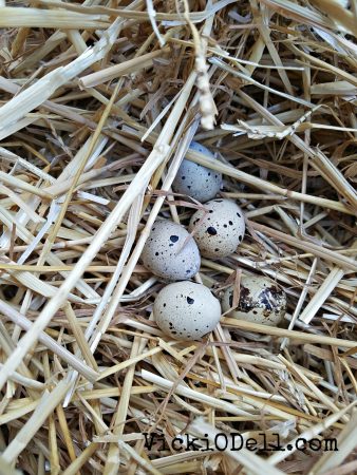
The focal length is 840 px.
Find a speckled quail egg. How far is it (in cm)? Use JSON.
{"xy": [186, 310], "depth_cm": 37.3}
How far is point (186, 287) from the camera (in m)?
0.381
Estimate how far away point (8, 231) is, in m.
0.376
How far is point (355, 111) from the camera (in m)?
0.396
